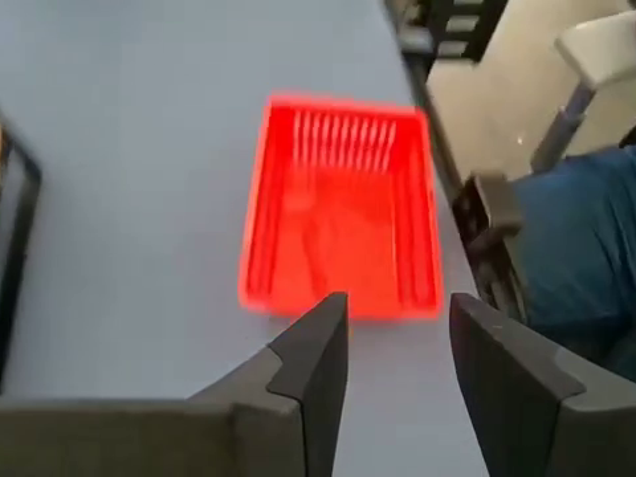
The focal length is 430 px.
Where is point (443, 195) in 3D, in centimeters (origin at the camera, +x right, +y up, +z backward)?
(10.0, 3.4, -33.3)

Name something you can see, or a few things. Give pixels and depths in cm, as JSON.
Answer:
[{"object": "basket", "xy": [342, 211], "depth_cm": 32.1}]

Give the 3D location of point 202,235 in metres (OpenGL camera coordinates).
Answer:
(-0.080, 0.002, -0.306)

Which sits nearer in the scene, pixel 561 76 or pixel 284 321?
pixel 284 321

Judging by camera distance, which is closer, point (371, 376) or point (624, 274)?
point (371, 376)

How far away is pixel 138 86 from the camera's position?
14.46 inches

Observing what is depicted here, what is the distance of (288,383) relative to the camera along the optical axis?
0.064 meters

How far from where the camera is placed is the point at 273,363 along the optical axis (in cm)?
7.0

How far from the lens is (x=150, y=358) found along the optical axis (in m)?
0.265

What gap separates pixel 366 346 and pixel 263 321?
6.9 centimetres

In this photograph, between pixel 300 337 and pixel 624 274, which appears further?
pixel 624 274

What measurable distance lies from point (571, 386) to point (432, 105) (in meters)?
0.352

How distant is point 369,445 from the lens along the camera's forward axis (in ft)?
0.812

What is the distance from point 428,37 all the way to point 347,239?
0.775 ft

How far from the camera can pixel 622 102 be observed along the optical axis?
116.2 cm

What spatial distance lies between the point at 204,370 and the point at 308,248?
10.3cm

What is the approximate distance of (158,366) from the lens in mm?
263

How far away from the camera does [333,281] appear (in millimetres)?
294
